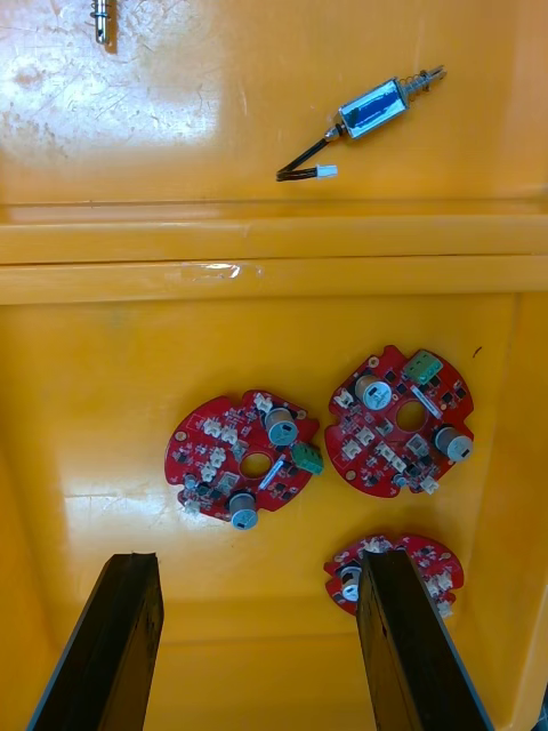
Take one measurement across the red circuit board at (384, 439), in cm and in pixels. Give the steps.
Actual span ≈ 9.3 cm
Edge pixels: (351, 485), (444, 360)
Span in pixels = √((444 − 351)² + (485 − 360)²) = 156 px
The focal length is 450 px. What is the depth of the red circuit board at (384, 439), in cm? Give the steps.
Depth = focal length × actual span / span in pixels = 450 × 9.3 / 156 = 26.8 cm
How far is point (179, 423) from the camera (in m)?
0.266
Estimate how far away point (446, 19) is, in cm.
20.3
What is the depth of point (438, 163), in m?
0.224
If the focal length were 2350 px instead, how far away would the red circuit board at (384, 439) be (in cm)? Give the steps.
Depth = focal length × actual span / span in pixels = 2350 × 9.3 / 156 = 140.1 cm
